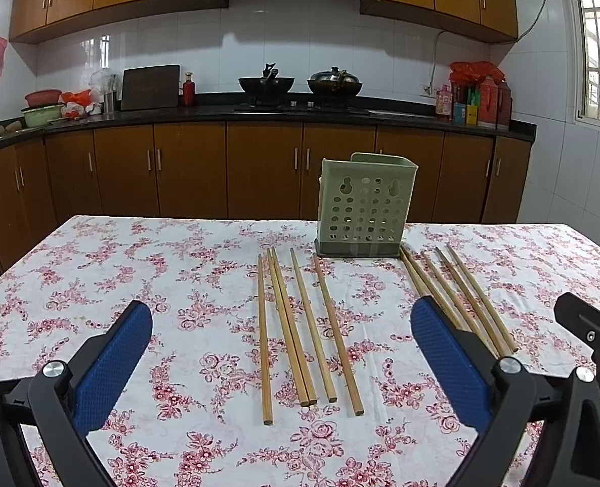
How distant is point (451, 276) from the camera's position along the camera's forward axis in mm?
416

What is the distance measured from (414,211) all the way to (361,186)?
4.661 feet

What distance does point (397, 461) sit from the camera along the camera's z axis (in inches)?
7.07

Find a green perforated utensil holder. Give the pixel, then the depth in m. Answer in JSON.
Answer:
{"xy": [361, 206], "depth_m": 0.421}

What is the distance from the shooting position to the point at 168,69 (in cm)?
166.6

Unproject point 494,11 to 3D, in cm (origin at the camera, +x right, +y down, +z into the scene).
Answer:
(134.7, -148.6, 134.0)

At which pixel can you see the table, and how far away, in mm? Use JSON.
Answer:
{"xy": [131, 268], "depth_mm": 384}

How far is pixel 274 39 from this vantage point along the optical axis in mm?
1689

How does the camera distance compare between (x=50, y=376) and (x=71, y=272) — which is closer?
(x=50, y=376)

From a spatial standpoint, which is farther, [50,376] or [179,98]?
[179,98]

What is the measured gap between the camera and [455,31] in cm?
164.9

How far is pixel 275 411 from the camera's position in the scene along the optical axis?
223mm

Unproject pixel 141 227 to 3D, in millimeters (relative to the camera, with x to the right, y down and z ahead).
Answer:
(-273, -23, 491)

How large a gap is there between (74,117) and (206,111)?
3.399 feet

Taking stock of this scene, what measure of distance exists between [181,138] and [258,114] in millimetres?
403

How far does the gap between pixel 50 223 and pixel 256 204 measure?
50.72 inches

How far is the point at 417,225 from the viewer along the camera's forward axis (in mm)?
581

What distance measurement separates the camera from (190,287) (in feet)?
1.192

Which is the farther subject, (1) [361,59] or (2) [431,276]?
(1) [361,59]
